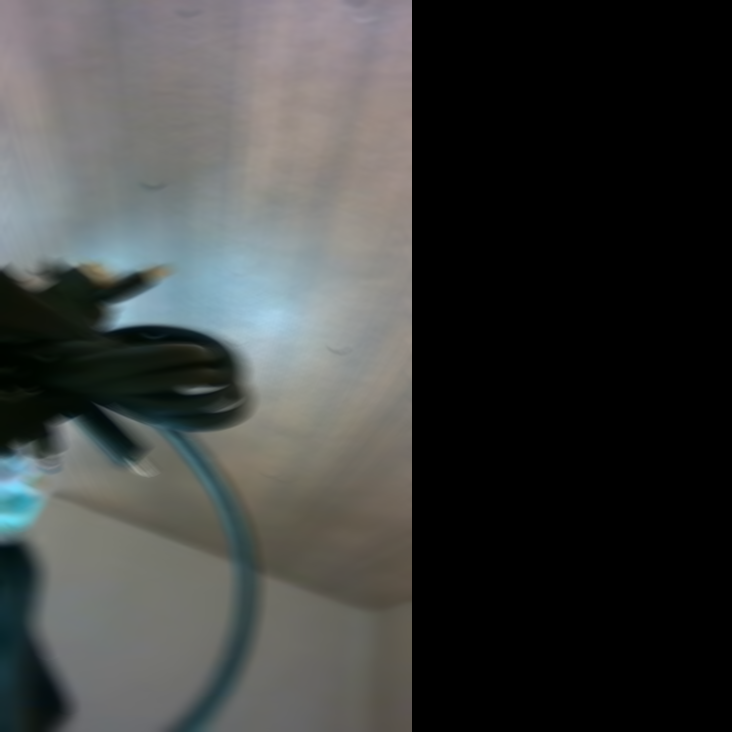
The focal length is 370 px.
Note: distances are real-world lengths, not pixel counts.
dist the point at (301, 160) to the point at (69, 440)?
56.0 centimeters.
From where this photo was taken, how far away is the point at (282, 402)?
36.5 centimeters.
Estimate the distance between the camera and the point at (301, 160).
20.6 centimeters.
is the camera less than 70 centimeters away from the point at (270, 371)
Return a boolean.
True
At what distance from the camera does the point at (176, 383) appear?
9.3 centimeters.
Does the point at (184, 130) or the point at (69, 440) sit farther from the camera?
The point at (69, 440).
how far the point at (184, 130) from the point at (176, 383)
18.6 centimeters.
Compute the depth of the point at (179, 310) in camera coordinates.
32.1 centimeters.
